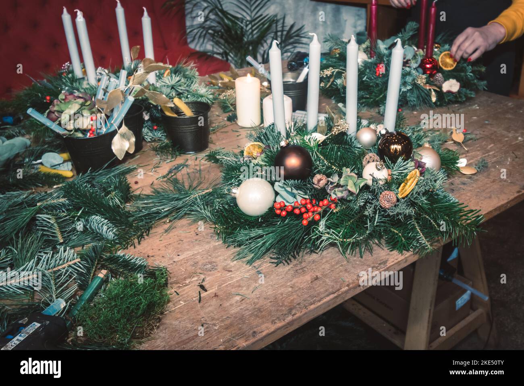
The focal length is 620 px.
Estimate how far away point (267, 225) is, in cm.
122.8
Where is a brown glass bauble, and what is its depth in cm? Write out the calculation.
Position in the image: (294, 162)
Edges: (279, 150), (309, 174)
Size in pixels = sqrt((309 - 279)^2 + (174 - 150)^2) = 38 px
Physical size ≈ 7.8 cm
Depth = focal length * physical size / size in pixels = 620 * 7.8 / 38 = 127.3 cm
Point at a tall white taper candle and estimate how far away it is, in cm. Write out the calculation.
Position in the image: (352, 85)
Edges: (352, 35), (352, 135)
Size in pixels = 135 - 35 = 100 px
Physical size ≈ 21.2 cm
Depth = focal length * physical size / size in pixels = 620 * 21.2 / 100 = 131.4 cm
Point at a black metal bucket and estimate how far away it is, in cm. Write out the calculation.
Position in the image: (91, 152)
Edges: (69, 153), (112, 149)
Size in pixels = sqrt((112 - 69)^2 + (153 - 149)^2) = 43 px
Physical size ≈ 10.1 cm
Depth = focal length * physical size / size in pixels = 620 * 10.1 / 43 = 145.6 cm
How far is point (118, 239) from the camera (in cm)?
121.0
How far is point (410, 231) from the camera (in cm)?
118.6
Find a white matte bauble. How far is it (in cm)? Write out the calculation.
Position in the image: (254, 196)
Edges: (231, 195), (274, 196)
Size in pixels = sqrt((274 - 231)^2 + (196 - 195)^2) = 43 px
Physical size ≈ 8.6 cm
Depth = focal length * physical size / size in pixels = 620 * 8.6 / 43 = 124.0 cm
